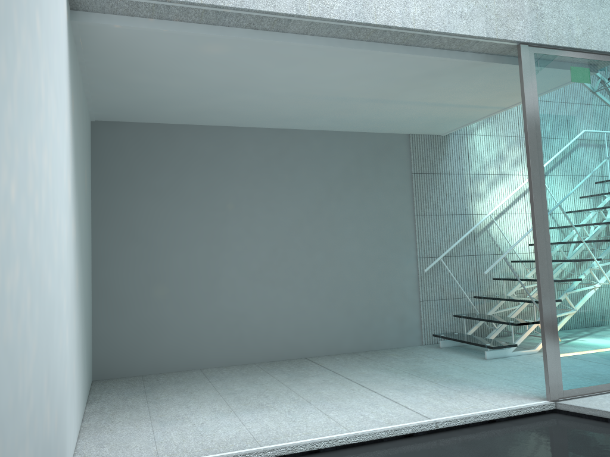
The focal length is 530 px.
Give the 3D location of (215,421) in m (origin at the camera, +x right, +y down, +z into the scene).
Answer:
(-0.47, 1.13, 2.81)

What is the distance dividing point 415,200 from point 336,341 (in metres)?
1.52

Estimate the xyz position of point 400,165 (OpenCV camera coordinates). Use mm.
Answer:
(910, -424, 5026)

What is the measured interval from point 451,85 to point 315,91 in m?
0.95

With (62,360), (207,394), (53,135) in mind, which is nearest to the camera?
(53,135)

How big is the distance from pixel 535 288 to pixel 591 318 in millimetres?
2147

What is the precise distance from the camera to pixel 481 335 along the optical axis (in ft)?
16.8

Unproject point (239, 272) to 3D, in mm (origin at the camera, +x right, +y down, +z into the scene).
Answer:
(-546, 524, 4416)

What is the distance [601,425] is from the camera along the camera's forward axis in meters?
2.65

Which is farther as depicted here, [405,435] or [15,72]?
[405,435]

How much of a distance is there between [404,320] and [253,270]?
1.50m

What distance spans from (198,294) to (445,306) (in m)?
2.33

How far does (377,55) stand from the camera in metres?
3.07

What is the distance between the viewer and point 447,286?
5.04m

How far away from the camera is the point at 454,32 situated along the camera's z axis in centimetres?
292

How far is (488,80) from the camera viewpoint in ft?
11.8

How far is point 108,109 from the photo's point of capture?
3.88 m

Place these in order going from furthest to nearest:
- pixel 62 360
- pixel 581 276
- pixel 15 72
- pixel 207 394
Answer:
pixel 207 394
pixel 581 276
pixel 62 360
pixel 15 72

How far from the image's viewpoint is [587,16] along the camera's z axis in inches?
128

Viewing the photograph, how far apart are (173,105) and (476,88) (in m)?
2.19

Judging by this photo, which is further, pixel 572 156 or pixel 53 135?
pixel 572 156

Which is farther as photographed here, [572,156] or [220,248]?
[220,248]

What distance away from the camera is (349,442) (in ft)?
8.12
